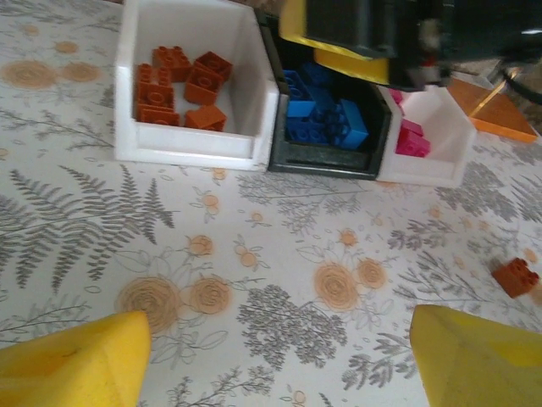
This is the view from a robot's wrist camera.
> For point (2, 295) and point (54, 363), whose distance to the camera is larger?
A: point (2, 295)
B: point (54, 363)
A
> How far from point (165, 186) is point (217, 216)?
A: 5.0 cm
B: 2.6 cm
A
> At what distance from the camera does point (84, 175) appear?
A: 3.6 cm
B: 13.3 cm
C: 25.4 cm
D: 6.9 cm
C
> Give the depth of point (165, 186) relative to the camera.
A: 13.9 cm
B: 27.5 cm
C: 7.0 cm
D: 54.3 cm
B
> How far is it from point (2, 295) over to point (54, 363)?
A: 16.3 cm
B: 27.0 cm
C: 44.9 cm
A
